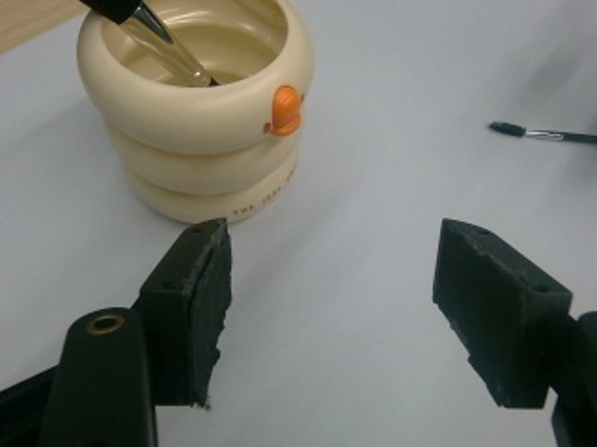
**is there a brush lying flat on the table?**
Yes, on the right.

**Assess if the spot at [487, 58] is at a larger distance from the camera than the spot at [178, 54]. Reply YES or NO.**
YES

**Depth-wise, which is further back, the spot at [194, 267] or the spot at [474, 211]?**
spot at [474, 211]

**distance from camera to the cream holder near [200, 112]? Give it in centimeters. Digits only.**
15.4

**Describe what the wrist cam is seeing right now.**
A cream, ringed cup with an orange beak-like detail sits at the upper left on a pale surface, with a brush standing in it. Another thin brush with a dark tip lies at the right edge. Two black gripper fingers are open in the foreground with nothing between them.

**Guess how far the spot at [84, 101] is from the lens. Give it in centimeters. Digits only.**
26.6

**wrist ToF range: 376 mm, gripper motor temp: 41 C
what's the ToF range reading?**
The wrist ToF range reads 376 mm.

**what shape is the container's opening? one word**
Round

